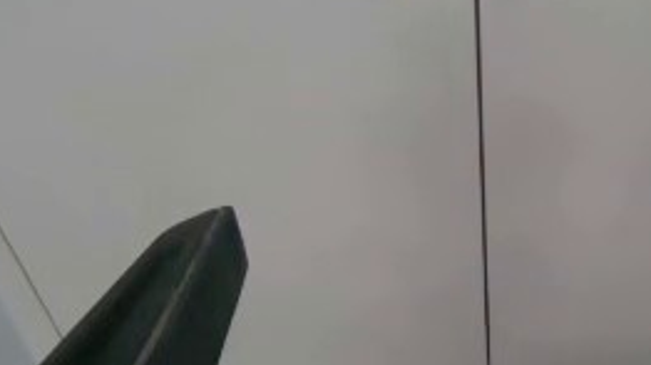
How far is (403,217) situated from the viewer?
623 mm

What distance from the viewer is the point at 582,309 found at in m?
0.653

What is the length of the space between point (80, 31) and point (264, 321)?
27.8cm

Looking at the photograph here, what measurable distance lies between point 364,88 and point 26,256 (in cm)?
32.6

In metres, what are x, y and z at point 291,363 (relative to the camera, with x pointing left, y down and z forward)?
(0.030, 0.165, 0.745)

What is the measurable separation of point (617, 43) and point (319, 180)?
23.5 cm

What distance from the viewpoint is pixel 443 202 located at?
609 millimetres

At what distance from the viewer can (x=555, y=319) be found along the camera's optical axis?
2.179 feet

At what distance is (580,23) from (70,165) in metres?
0.378

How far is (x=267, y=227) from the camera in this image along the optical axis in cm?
64.8

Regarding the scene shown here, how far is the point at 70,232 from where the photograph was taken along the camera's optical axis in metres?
0.682

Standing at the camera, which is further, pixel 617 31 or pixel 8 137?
pixel 8 137

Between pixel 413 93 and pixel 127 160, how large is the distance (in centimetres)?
21.7

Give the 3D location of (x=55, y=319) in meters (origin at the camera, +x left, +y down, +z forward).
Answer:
(0.229, 0.120, 0.750)

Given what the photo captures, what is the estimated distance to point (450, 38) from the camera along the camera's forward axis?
0.528 metres

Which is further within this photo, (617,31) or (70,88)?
(70,88)

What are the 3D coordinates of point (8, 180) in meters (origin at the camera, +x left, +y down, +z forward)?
(0.229, 0.001, 0.659)

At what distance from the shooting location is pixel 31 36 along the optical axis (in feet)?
1.905

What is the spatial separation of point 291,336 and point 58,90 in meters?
0.272

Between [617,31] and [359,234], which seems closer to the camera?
[617,31]

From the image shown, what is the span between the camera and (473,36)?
0.524 metres
